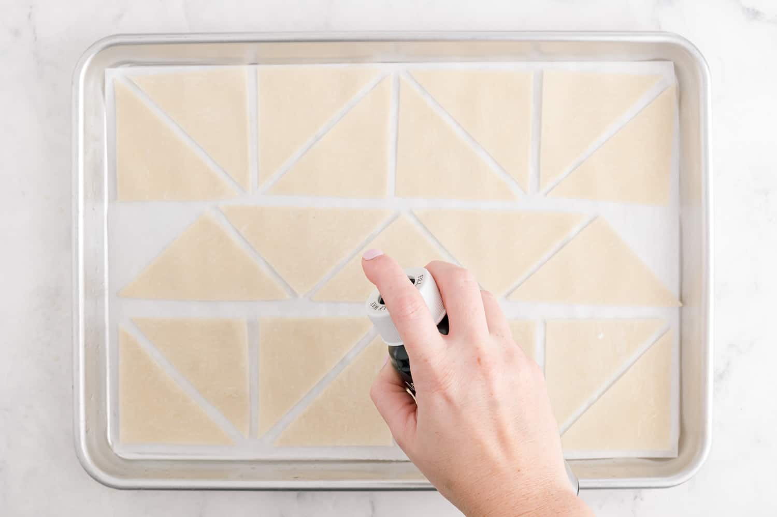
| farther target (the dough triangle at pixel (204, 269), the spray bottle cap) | the dough triangle |
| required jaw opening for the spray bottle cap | 4.3 cm |
